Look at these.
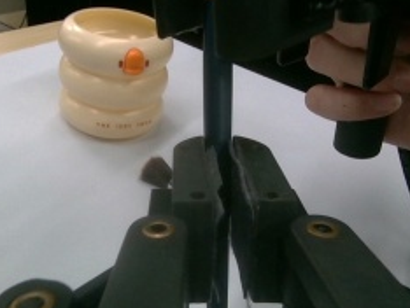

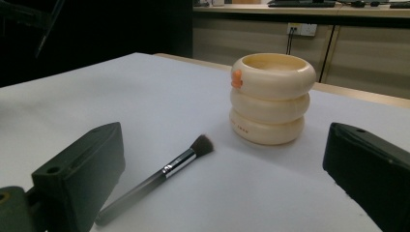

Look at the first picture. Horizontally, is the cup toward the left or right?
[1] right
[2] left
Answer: 2
